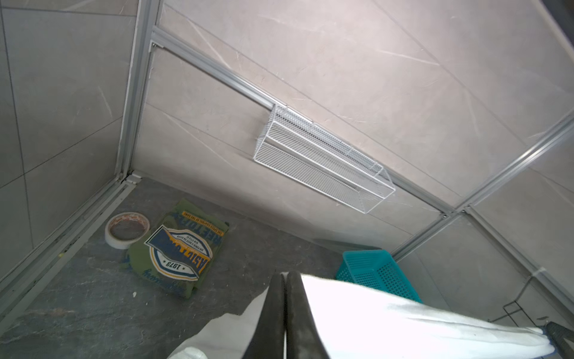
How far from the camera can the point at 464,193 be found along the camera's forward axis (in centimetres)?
80.0

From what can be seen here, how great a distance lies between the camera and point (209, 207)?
723 millimetres

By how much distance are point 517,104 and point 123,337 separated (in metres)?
1.171

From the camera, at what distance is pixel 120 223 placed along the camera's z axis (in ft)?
1.761

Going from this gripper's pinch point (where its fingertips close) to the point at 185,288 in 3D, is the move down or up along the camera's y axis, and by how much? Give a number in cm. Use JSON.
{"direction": "down", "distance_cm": 20.7}

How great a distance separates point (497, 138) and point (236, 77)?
868 mm

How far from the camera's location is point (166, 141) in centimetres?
64.1

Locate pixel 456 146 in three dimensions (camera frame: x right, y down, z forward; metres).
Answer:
(0.580, -0.083, 0.684)

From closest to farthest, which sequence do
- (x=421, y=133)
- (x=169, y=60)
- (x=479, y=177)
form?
(x=169, y=60)
(x=421, y=133)
(x=479, y=177)

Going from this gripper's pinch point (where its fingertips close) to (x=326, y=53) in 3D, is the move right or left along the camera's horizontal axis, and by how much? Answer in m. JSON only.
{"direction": "right", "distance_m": 0.106}

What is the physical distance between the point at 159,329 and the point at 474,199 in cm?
110.1

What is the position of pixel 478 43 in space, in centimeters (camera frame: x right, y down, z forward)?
(50.7, -31.6, 52.8)

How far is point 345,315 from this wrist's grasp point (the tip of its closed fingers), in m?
0.104

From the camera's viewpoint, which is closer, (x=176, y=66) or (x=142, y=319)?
(x=142, y=319)

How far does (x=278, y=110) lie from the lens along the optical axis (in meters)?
0.571

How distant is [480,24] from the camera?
506mm

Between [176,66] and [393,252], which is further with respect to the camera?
[393,252]

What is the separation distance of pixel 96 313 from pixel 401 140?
884 millimetres

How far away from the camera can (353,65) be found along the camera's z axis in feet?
1.776

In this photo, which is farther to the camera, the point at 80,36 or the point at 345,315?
the point at 80,36

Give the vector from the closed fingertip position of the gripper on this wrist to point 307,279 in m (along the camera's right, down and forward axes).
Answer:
(0.017, 0.024, 0.056)

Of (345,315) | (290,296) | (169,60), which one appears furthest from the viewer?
(169,60)

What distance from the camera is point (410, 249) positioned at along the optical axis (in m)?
0.939

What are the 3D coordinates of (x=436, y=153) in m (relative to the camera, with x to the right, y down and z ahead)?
(0.521, -0.062, 0.696)

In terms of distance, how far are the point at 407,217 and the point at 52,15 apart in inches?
43.35

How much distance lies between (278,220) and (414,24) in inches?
28.54

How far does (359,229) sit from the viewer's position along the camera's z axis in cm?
89.6
